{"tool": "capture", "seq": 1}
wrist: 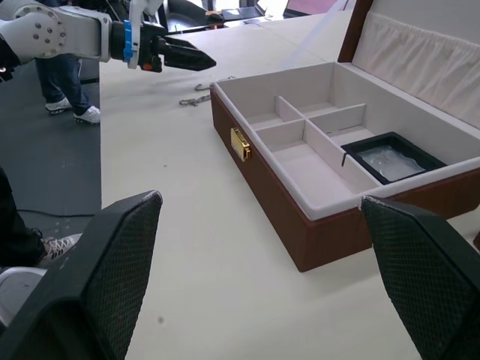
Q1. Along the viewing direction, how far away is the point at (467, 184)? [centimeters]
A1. Approximately 21.1 cm.

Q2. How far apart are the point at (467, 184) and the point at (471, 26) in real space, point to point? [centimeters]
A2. Approximately 14.2 cm.

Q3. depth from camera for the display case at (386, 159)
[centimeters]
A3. Approximately 27.7 cm.

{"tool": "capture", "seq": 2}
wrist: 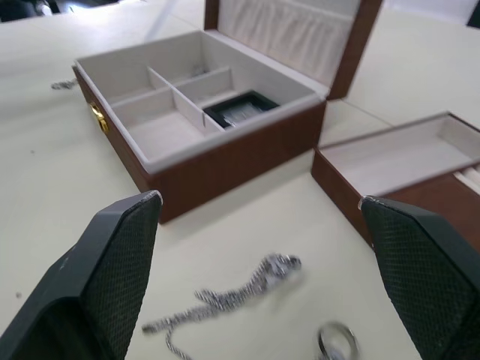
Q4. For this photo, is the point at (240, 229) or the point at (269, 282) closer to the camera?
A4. The point at (269, 282).

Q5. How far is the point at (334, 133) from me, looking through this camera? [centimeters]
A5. Approximately 30.7 cm.

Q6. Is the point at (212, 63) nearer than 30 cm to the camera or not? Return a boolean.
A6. False

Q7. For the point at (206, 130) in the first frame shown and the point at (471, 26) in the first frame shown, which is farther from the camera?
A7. The point at (206, 130) in the first frame shown.

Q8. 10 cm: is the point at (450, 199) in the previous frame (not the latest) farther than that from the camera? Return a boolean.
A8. True

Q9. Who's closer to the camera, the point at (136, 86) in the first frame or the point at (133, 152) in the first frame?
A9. The point at (133, 152) in the first frame.

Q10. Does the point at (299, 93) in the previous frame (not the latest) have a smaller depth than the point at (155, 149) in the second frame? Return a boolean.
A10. False

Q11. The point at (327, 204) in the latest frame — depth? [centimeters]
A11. Approximately 23.8 cm.

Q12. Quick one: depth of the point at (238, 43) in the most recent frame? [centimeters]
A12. Approximately 35.3 cm.

